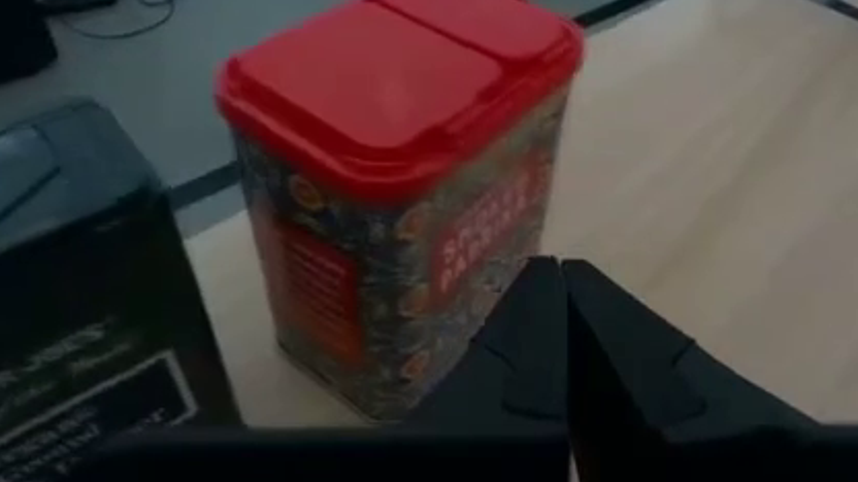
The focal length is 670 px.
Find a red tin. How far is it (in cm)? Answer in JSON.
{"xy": [392, 184], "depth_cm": 10.7}
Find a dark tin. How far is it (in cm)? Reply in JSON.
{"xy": [9, 312], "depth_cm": 8.7}
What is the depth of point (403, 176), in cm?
10.7
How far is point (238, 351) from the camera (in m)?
0.165
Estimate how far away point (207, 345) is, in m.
0.115
